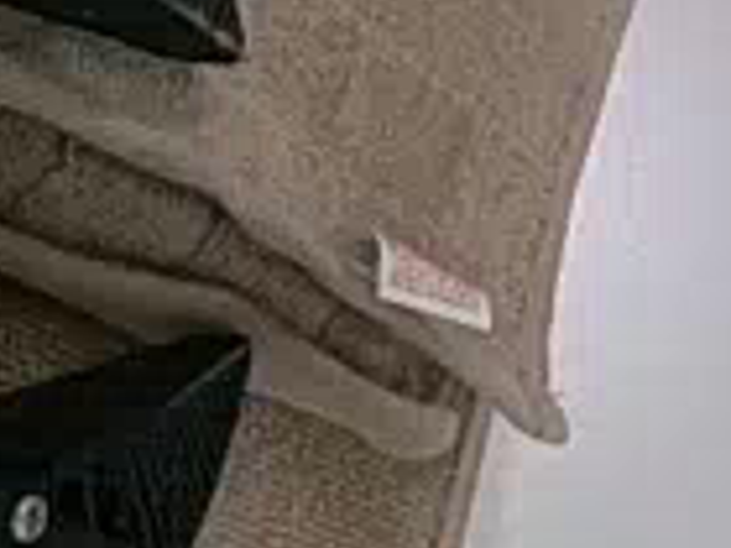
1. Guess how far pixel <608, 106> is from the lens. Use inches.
About 12.1 in
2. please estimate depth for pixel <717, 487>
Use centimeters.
About 31.1 cm
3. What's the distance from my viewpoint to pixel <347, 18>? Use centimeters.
About 23.9 cm
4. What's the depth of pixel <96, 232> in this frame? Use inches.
About 7.7 in
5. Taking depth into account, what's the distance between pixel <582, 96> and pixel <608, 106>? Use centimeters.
About 3.5 cm
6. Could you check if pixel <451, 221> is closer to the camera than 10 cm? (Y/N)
N
